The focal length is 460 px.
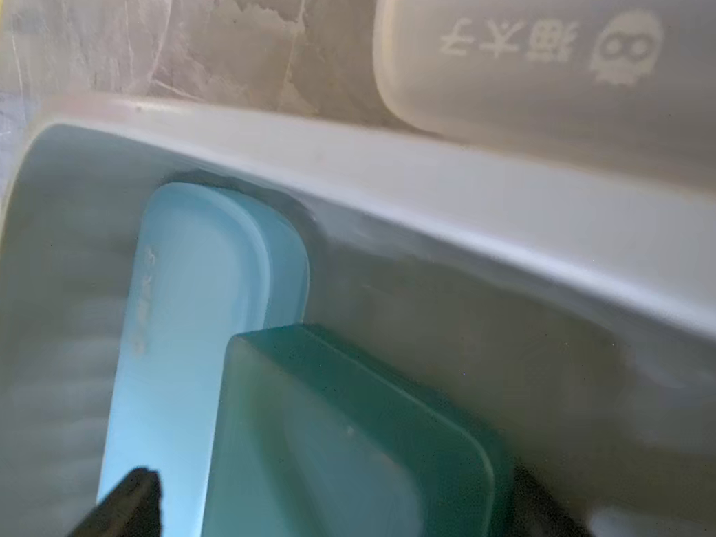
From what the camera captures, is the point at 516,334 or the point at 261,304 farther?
the point at 261,304

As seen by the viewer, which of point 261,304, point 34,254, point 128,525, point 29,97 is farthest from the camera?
point 29,97

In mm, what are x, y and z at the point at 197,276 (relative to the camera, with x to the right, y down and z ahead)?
(-53, 2, 149)

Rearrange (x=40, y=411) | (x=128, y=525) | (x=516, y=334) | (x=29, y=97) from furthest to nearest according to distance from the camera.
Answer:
(x=29, y=97) → (x=40, y=411) → (x=516, y=334) → (x=128, y=525)

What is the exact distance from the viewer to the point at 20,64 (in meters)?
0.371

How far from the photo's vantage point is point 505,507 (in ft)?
0.315

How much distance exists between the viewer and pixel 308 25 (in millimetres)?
148

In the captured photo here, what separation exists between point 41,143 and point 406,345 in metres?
0.138

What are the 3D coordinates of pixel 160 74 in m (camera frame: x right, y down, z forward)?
(-0.096, -0.088, 0.211)

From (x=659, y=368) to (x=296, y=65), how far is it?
12.6 cm

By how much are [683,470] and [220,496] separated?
100mm

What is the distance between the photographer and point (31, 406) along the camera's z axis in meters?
0.194

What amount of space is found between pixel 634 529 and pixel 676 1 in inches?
3.45

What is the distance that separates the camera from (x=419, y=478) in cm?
8.7

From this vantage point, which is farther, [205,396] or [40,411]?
[40,411]

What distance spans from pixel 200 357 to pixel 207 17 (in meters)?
0.133

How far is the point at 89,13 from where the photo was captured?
0.270 metres

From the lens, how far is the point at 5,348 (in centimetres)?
18.2

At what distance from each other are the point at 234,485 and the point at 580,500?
7.7 cm

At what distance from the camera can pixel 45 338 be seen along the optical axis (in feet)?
0.627

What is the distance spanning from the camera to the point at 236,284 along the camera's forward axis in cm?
13.8

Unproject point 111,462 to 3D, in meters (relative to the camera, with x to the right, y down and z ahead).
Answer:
(-0.103, 0.074, 0.190)

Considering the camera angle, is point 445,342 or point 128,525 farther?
point 445,342
